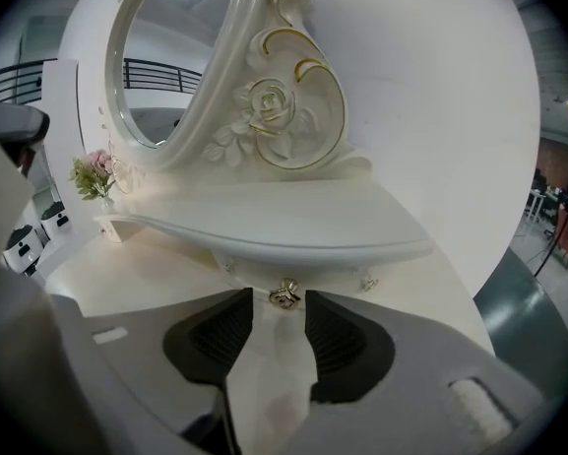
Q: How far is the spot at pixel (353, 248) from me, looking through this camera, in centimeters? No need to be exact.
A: ~8 cm
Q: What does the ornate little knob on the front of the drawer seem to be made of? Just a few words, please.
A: Shiny metal
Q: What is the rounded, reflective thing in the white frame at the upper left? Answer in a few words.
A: A vanity mirror
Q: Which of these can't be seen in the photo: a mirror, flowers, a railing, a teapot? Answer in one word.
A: Teapot
